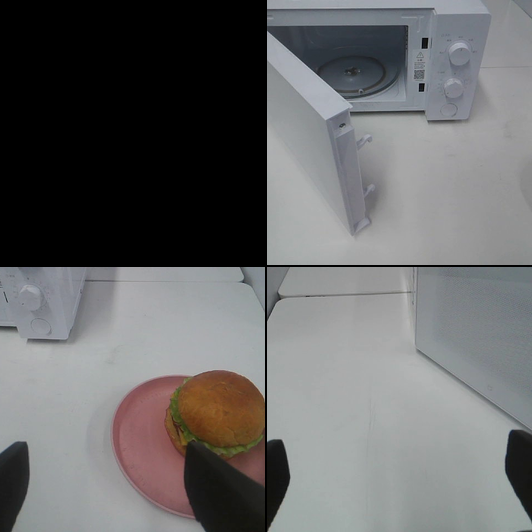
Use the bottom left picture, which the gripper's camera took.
Which way is the round pink plate at <141, 450> from the gripper, left or right?
(1) left
(2) right
Answer: (2) right
Along the gripper's axis, how far is the round pink plate at <141, 450> ahead of the jaws?
(1) 22.6 centimetres
(2) 32.8 centimetres
Answer: (1) 22.6 centimetres
